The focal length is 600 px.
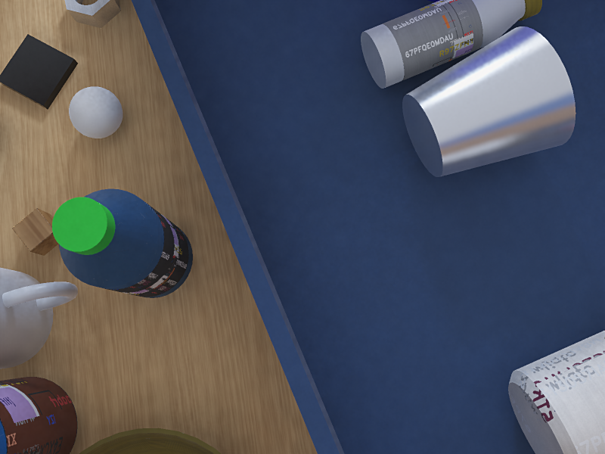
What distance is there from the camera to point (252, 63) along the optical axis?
1.605 feet

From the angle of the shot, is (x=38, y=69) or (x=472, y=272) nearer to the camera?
(x=472, y=272)

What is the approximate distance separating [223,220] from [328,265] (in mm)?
102

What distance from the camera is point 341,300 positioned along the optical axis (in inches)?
17.84

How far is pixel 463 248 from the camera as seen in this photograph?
457 millimetres

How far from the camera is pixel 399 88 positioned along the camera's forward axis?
1.580 ft

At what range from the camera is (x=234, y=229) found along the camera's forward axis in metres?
0.392

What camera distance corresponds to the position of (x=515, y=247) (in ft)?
1.497

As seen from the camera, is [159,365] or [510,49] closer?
[510,49]

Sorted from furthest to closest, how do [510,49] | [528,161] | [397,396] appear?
[528,161] > [397,396] > [510,49]

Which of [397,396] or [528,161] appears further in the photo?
[528,161]

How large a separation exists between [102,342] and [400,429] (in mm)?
231

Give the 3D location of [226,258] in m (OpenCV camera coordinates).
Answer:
(-0.059, 0.024, 0.467)

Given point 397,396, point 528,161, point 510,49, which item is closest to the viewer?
point 510,49

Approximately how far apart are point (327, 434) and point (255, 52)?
0.985 feet

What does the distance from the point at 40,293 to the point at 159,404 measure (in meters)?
0.123

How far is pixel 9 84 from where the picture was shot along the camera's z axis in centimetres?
48.9

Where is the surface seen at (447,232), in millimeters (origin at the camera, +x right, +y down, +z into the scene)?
(110, 4, 460)

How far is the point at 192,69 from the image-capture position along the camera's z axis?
0.490 meters

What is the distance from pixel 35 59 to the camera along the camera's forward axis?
1.615 feet

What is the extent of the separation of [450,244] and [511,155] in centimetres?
8.1

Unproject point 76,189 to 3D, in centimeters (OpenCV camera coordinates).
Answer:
(-18.0, -3.0, 48.0)

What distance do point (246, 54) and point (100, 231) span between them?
0.229m
